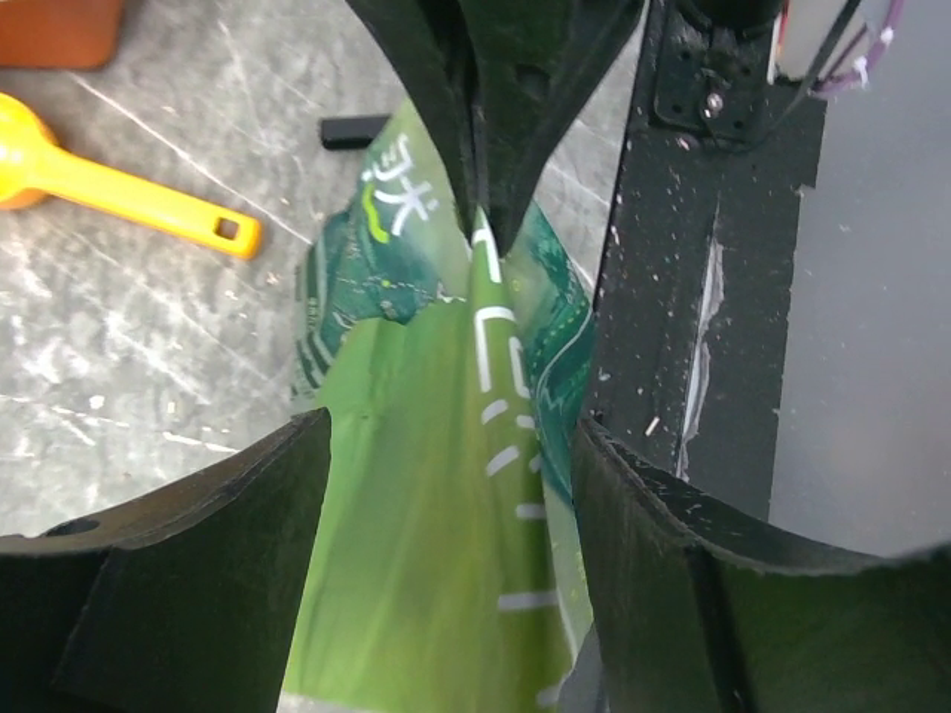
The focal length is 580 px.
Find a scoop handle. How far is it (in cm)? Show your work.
Location: (91, 184)
Edge pixels: (141, 223), (155, 182)
Apparent size = √((155 − 141)² + (223 − 182)²) = 43 px
Real size ≈ 2.3 cm
Distance = focal length × real size / apparent size = 580 × 2.3 / 43 = 31.0 cm
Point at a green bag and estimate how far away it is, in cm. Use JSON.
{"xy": [443, 352], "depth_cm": 18.5}
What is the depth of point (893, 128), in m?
0.38
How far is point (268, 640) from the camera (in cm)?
10.7
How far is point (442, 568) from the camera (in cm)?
15.0
